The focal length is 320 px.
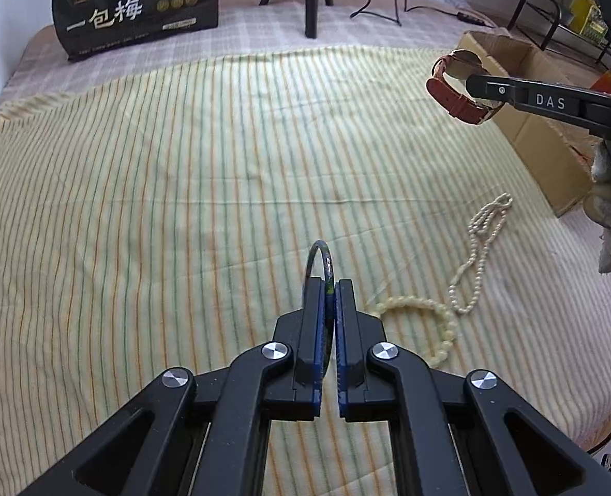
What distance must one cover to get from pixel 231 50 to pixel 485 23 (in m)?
0.576

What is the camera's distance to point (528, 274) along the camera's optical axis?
0.223 metres

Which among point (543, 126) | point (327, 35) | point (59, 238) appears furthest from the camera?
point (327, 35)

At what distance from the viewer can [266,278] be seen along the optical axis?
0.205m

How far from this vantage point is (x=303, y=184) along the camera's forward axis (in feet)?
0.784

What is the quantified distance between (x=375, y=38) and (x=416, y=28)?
4.55 inches

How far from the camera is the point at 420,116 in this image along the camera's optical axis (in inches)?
11.56

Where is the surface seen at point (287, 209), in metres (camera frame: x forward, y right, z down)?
(0.228, -0.013, -0.027)

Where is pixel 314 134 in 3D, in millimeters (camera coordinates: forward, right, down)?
(264, 7, -98)

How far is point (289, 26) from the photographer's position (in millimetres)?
363

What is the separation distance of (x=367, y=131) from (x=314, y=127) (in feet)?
0.160

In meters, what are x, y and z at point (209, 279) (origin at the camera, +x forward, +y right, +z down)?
(0.200, -0.062, 0.021)

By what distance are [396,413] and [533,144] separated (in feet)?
1.047

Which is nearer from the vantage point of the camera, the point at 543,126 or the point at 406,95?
the point at 543,126

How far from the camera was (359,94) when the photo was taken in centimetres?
29.6

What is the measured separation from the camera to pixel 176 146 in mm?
243

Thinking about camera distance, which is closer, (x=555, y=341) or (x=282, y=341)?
(x=282, y=341)

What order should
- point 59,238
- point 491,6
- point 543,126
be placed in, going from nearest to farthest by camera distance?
point 59,238 < point 543,126 < point 491,6

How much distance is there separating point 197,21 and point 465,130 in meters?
0.368

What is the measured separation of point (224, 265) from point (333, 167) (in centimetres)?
11.6

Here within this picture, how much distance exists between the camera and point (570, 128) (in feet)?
1.034

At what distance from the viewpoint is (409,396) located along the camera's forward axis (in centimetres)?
6.5
